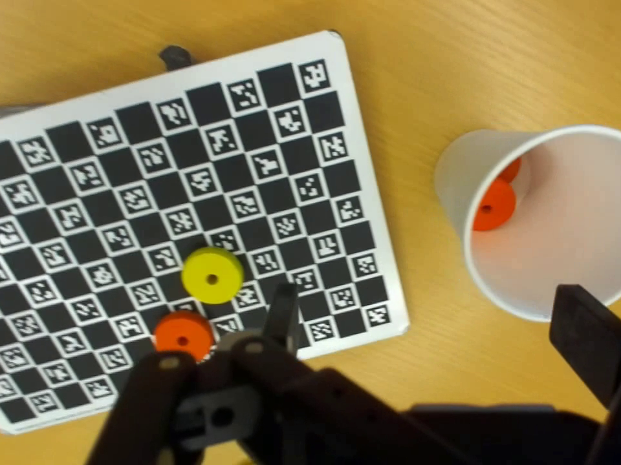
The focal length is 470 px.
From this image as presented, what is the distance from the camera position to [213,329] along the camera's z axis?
32.0 cm

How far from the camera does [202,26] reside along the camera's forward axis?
10.59 inches

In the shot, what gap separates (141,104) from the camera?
0.263 metres

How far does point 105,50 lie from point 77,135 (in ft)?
0.166

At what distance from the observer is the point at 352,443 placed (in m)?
0.079

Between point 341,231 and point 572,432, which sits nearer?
point 572,432

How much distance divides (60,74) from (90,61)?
0.019 meters

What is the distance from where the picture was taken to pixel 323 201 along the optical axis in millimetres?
287

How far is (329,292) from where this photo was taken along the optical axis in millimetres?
311

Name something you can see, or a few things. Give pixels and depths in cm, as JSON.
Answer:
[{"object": "white cup", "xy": [594, 213], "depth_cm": 23.2}]

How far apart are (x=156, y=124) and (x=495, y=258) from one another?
202mm

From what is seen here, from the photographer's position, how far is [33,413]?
0.343 m

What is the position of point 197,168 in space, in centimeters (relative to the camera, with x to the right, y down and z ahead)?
(-6.5, -3.7, 27.7)

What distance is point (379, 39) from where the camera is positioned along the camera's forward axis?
271mm

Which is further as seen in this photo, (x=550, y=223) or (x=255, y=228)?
(x=255, y=228)

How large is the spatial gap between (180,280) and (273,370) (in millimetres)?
213

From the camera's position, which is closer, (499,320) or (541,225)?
(541,225)

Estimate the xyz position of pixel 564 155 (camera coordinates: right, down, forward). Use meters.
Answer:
(0.136, -0.041, 0.247)
